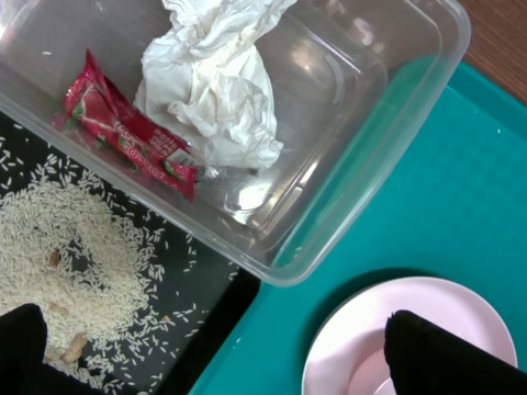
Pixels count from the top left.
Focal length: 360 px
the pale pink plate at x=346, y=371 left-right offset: right: 0.113 metres
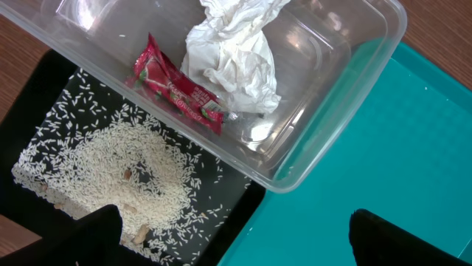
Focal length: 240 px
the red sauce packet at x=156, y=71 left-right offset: left: 0.084 metres
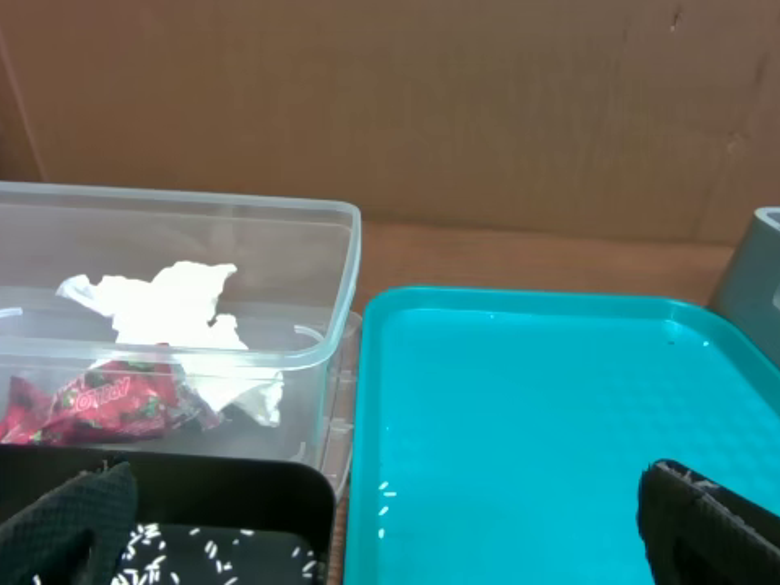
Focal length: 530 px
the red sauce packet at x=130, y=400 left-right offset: left: 0.123 metres
